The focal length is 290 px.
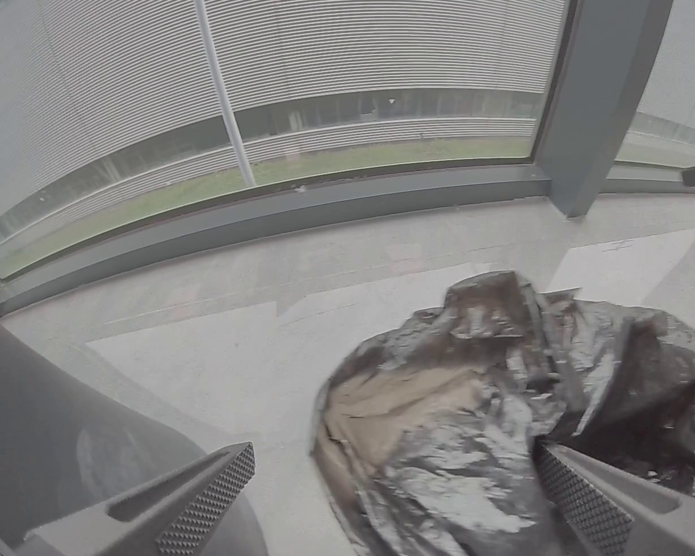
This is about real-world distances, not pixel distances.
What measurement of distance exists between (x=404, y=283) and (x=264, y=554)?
38.8cm

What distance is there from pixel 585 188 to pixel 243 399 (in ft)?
2.25

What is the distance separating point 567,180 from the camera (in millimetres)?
484

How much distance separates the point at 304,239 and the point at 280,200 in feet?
0.29

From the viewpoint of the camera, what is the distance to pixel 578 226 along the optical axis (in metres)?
0.49

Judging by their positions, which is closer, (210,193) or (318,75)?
(318,75)

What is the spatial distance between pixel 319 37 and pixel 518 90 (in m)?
0.39

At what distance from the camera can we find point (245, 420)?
331 millimetres

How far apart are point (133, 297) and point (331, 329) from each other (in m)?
0.39

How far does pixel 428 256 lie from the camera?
1.550 feet

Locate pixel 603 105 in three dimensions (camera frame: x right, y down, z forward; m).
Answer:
(0.421, -0.309, 0.349)

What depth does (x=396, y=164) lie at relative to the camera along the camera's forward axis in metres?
0.57

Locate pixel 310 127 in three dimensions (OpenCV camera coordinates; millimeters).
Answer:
(-70, -267, 500)

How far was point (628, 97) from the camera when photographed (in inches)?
12.20

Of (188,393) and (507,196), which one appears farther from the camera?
(507,196)

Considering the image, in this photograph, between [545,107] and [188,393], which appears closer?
[188,393]

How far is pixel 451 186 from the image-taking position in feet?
1.73

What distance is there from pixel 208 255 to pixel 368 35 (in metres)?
0.47

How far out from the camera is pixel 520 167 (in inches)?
22.27

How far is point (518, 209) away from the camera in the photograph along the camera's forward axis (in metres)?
0.54

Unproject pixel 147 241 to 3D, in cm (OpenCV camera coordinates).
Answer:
(-38.8, -7.5, 52.4)
